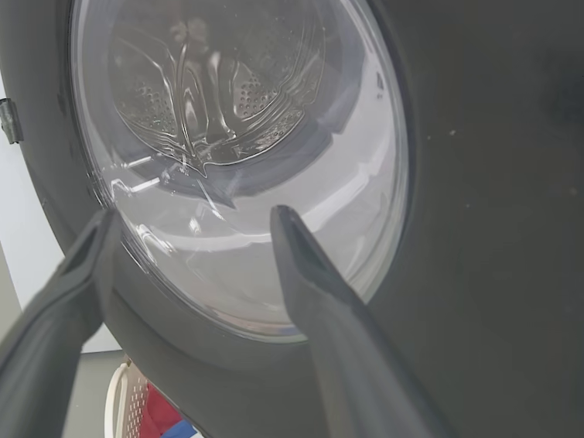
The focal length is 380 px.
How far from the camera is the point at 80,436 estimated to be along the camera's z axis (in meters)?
0.515

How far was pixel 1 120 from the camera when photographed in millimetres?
352

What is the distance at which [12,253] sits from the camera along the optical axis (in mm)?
452

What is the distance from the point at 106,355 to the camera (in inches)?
24.52

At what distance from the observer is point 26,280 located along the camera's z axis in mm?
482

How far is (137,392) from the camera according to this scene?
0.487 metres
